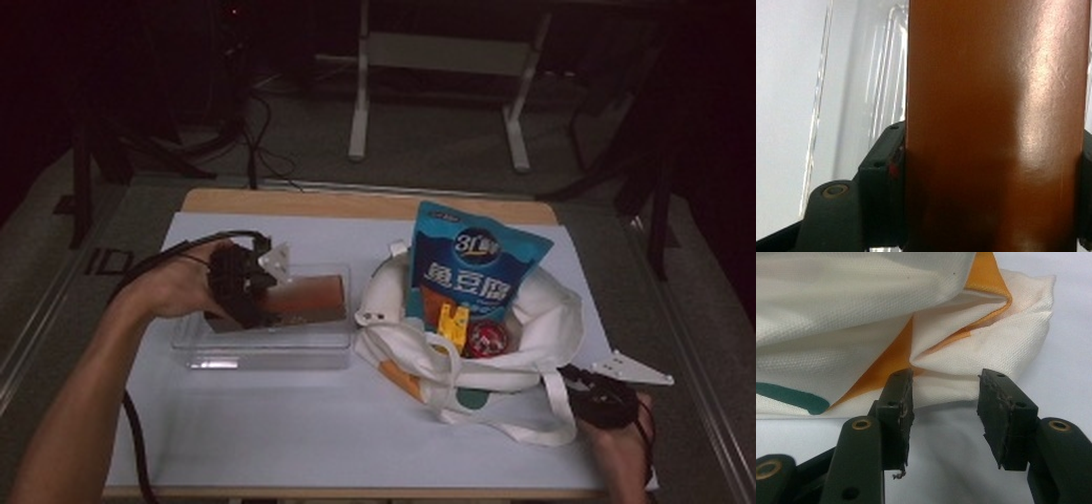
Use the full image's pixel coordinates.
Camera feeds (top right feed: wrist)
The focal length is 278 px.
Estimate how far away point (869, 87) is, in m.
0.248
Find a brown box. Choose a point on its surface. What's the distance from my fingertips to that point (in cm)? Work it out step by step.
Where the fingertips would meet: at (980, 151), depth ≈ 11.4 cm
Brown box: at (999, 133), depth ≈ 7.8 cm
Forward = object depth - fingertip depth = 7.8 - 11.4 = -3.6 cm
Right of the fingertips ≈ 0.2 cm
Down from the fingertips ≈ -0.7 cm
Distance = √(forward² + right² + down²) = √((-3.6)² + 0.2² + (-0.7)²) = 3.7 cm
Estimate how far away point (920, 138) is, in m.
0.083
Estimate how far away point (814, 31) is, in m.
0.259
